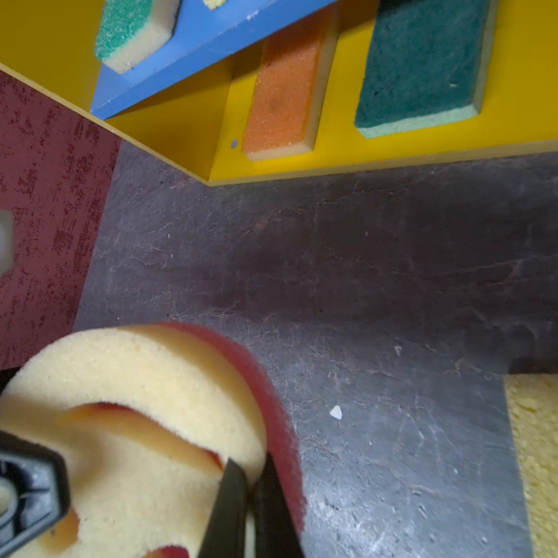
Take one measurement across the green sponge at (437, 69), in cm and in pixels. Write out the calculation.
True size ≈ 7.6 cm
Edge pixels: (368, 58), (485, 78)
Size in pixels = √((485 − 368)² + (78 − 58)²) = 119 px
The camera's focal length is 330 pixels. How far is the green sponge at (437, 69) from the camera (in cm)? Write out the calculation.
Depth = focal length × true size ÷ size in pixels = 330 × 7.6 ÷ 119 = 21.1 cm
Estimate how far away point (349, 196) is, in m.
0.26
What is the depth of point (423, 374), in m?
0.20
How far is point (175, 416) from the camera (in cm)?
8.7
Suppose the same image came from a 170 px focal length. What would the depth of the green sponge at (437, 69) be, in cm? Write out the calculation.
Depth = focal length × true size ÷ size in pixels = 170 × 7.6 ÷ 119 = 10.9 cm
